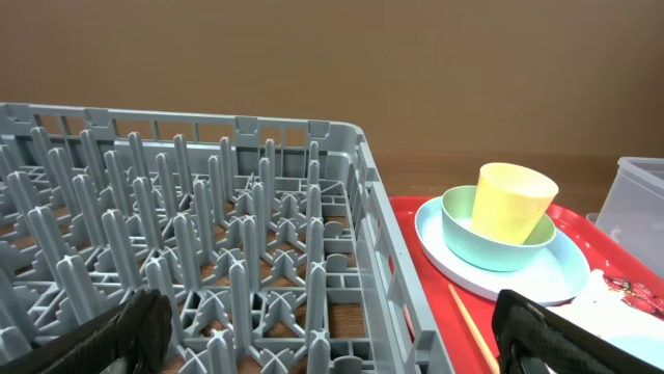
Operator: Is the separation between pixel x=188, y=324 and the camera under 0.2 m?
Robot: no
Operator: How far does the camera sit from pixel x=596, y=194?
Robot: In camera coordinates, pixel x=596, y=194 has a depth of 0.544 m.
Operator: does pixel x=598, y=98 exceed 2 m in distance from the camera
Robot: no
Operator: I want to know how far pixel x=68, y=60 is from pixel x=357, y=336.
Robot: Measured point to point, pixel x=68, y=60 and pixel x=357, y=336 are 0.581 m apart.
